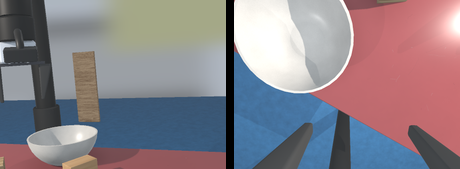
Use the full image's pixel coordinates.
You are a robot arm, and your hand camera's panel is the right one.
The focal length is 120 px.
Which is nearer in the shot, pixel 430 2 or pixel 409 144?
pixel 430 2

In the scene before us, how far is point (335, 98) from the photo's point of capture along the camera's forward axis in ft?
0.666

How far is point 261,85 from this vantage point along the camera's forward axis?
915mm

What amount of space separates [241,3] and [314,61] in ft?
0.311

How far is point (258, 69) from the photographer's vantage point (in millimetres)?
147

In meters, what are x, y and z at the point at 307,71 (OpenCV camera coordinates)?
(-0.057, -0.019, 0.177)

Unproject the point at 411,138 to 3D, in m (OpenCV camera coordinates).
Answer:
(0.047, 0.039, 0.086)

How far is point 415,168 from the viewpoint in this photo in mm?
1134

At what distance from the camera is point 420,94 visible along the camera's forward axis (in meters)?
0.200

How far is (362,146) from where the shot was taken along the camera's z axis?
106.7 cm

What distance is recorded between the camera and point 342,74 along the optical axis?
191mm

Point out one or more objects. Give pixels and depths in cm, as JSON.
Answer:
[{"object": "bowl", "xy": [292, 35], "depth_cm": 17.2}]

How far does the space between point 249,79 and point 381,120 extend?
1.041 metres

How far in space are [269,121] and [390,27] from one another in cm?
114.5

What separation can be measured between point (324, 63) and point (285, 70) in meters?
0.056

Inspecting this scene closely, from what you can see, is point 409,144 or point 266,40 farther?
point 409,144

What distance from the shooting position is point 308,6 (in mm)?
154
